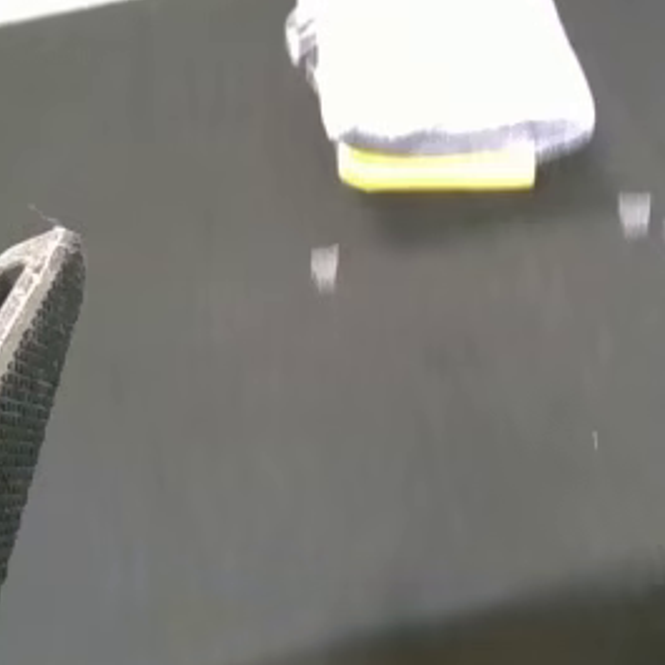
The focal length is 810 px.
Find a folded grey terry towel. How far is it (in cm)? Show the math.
Position in the image: (435, 56)
Edges: (320, 105), (573, 50)
Apparent span = sqrt((573 - 320)^2 + (105 - 50)^2) = 259 px
Physical span ≈ 18.1 cm
Distance from the camera = focal length * physical span / apparent span = 810 * 18.1 / 259 = 56.6 cm
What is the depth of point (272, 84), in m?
0.672
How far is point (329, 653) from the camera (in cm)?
39.3
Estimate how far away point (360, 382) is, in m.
0.487
